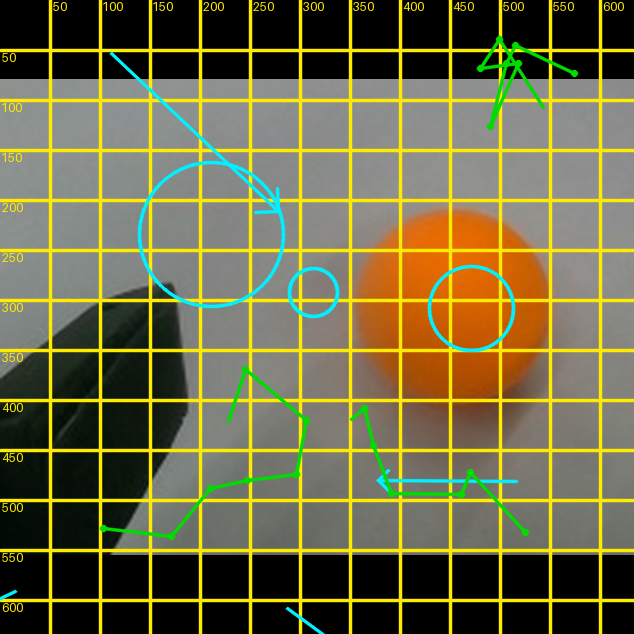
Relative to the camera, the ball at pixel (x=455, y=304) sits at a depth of 4 inches.
